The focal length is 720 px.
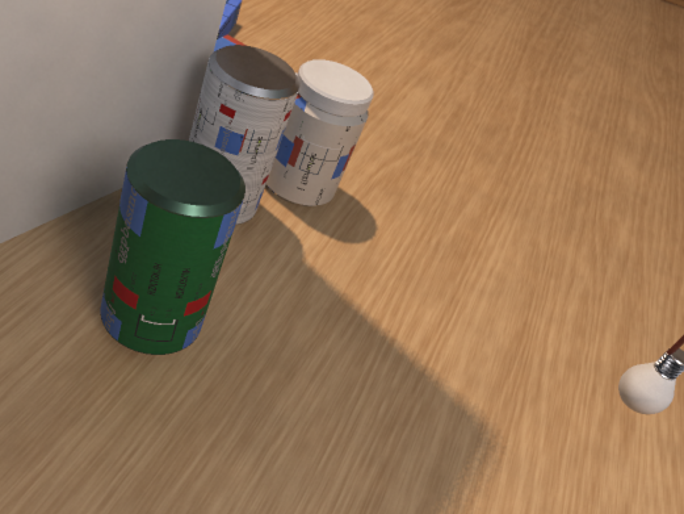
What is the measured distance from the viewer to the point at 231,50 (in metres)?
0.508

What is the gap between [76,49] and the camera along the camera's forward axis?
16.58 inches

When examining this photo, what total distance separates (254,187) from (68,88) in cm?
15.5

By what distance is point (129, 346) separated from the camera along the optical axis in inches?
17.06

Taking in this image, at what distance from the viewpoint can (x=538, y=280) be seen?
0.653m

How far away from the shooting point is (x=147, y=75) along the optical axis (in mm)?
494

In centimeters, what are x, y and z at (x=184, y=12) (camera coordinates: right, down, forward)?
(-10.7, -16.6, 48.8)

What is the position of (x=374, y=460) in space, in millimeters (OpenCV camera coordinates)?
(20, 125, 445)

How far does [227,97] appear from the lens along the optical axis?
48.5 cm

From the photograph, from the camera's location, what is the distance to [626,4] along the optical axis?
1454 millimetres

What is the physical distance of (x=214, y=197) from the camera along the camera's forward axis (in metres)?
0.380
